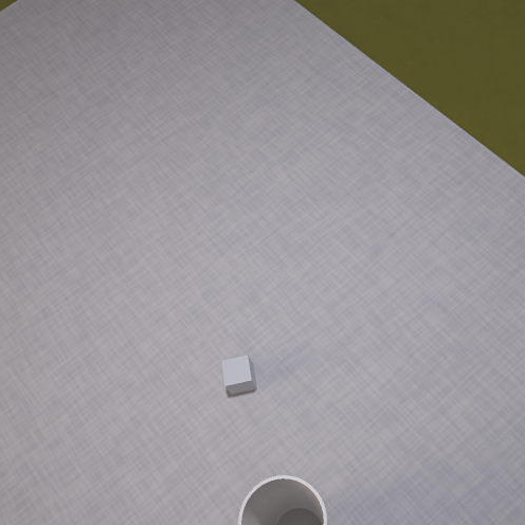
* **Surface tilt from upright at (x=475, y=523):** 90°
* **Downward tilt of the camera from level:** 60°
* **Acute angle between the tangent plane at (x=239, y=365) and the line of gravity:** 90°
